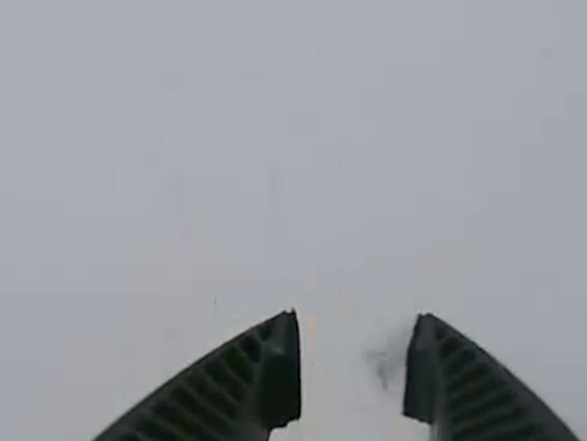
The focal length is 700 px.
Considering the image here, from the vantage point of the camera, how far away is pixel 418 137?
0.982 feet

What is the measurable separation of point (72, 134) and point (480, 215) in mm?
204

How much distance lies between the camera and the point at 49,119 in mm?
361

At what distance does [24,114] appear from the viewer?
363 mm

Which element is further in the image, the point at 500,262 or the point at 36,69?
the point at 36,69

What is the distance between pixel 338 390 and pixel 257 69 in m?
0.159

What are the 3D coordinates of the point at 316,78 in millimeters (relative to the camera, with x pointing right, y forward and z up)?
(10, 310, 63)

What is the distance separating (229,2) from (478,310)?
0.178 meters

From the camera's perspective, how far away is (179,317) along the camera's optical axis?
367 mm

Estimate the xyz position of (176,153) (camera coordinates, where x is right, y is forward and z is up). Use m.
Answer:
(-0.056, 0.345, 0.033)

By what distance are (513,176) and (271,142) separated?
0.362 feet

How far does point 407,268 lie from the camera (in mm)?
317

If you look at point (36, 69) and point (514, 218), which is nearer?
point (514, 218)

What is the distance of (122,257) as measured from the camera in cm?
36.8

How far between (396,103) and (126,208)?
0.487 feet

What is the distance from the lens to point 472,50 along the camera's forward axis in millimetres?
281

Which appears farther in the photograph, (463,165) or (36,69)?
(36,69)

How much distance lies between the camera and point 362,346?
0.335m

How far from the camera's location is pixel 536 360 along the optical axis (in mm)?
306

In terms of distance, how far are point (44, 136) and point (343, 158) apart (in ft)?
0.509

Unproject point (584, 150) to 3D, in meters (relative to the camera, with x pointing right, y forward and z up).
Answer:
(0.118, 0.275, 0.028)
